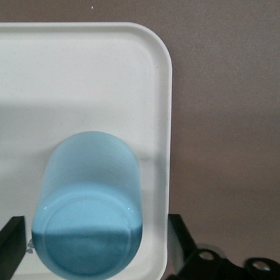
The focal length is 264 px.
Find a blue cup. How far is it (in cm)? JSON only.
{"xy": [88, 222], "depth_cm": 12.3}
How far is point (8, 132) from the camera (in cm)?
19.8
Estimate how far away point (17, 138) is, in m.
0.200
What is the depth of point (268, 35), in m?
0.202
